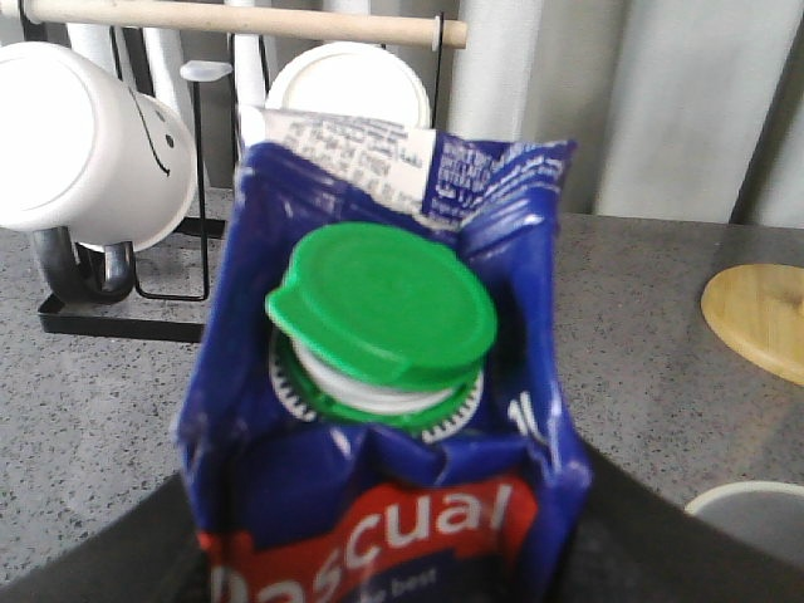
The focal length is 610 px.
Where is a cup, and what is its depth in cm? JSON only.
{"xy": [98, 157], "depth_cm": 27.0}
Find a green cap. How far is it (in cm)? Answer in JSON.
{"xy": [381, 300], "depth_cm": 7.9}
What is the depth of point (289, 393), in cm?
7.6
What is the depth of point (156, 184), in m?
0.309
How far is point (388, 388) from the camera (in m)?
0.076
